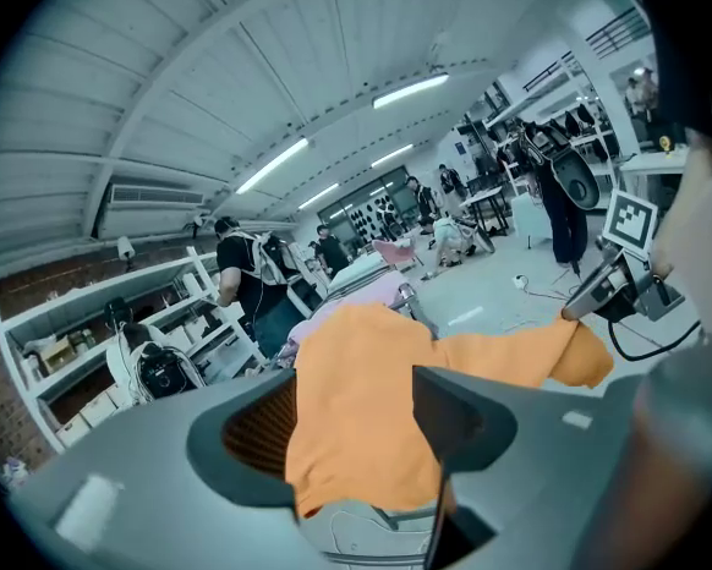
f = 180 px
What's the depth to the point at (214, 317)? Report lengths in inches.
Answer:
Roughly 72.0in from the viewpoint.
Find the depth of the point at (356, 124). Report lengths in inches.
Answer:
Maybe 102.9in.
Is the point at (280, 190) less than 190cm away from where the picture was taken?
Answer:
no
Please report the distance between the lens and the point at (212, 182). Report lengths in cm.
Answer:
Its depth is about 195.2cm.
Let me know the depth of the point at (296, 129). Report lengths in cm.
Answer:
207.9cm, roughly.
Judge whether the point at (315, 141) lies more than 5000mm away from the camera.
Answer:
no
